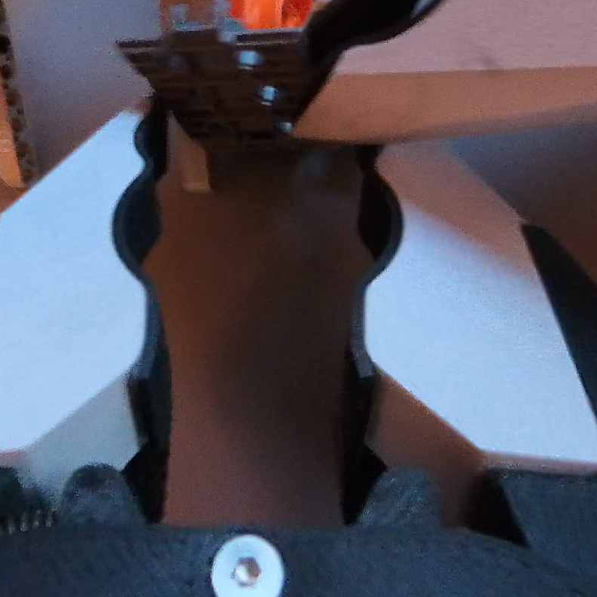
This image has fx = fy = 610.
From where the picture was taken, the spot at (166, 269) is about 167mm away.
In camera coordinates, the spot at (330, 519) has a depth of 150mm.
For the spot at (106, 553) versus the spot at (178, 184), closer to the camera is the spot at (106, 553).
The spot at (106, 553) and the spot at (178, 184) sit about 124mm from each other.
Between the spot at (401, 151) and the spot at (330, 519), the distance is 85mm.
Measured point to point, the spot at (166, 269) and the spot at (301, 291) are 39mm apart.
